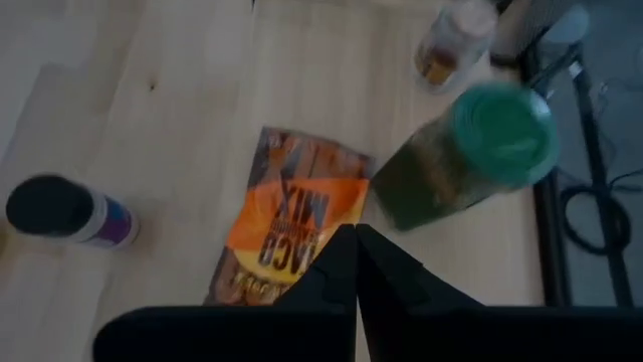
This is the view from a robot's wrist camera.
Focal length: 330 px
Of the green jar or the packet seen at (308, 174), which one would someone be wrong to call the one on the right in this photo?
Answer: the packet
If a tape measure were stretched from the packet seen at (308, 174) to the green jar, which way would it unroll in the image, left or right?
Answer: right
